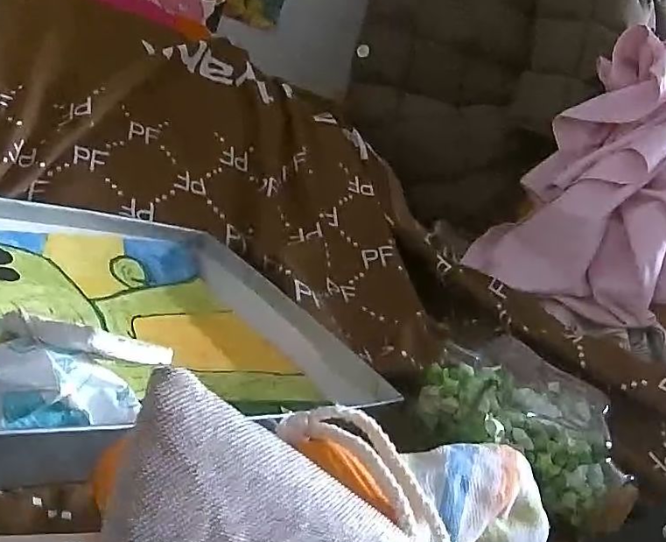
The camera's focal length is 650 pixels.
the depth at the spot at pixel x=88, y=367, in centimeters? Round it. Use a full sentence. The spot at pixel x=88, y=367 lies at roughly 27 centimeters from the camera.
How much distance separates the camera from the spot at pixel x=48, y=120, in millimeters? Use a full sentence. The spot at pixel x=48, y=120 is at a depth of 533 millimeters.
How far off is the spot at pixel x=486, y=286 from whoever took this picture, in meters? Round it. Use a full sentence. Along the camera's viewing axis, the spot at pixel x=486, y=286 is 0.65 meters out.
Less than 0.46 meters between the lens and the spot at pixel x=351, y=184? no
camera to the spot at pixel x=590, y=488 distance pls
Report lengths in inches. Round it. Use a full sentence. From the viewpoint of this photo, the spot at pixel x=590, y=488 is 14 inches away.
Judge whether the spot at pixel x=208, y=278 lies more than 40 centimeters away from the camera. yes
